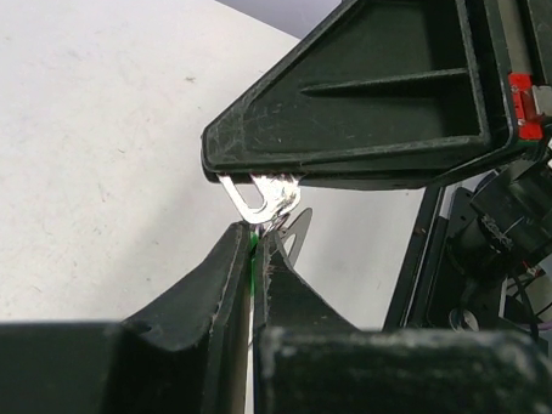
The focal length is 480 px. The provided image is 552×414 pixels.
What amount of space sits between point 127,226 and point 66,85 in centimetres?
20.5

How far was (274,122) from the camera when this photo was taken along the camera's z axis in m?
0.138

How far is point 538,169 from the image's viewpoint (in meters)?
0.395

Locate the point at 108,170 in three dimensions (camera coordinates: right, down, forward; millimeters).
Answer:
(-169, -37, 480)

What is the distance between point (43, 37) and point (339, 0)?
0.406 metres

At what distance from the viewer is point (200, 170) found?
0.507m

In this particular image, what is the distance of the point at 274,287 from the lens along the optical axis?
0.314 ft

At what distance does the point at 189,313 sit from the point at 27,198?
1.377 ft

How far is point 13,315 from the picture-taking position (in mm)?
379

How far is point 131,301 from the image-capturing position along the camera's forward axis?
408 mm

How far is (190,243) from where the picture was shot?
454mm

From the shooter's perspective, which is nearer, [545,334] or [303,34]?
[545,334]

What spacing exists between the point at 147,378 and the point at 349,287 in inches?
17.27

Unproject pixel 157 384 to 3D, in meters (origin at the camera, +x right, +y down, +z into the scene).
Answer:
(-0.011, 0.017, 0.045)

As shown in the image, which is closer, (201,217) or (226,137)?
(226,137)

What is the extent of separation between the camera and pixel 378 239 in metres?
0.510

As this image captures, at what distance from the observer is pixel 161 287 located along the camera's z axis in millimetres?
423

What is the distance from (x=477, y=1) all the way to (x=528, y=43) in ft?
0.064

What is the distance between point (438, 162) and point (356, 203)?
15.43 inches

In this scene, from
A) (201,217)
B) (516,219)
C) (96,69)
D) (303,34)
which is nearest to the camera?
(516,219)

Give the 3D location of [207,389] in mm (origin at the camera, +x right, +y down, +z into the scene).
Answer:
(-8, 20, 55)

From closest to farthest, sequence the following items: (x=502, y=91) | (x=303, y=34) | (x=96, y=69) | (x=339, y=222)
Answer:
(x=502, y=91) < (x=339, y=222) < (x=96, y=69) < (x=303, y=34)

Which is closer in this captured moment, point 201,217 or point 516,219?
point 516,219
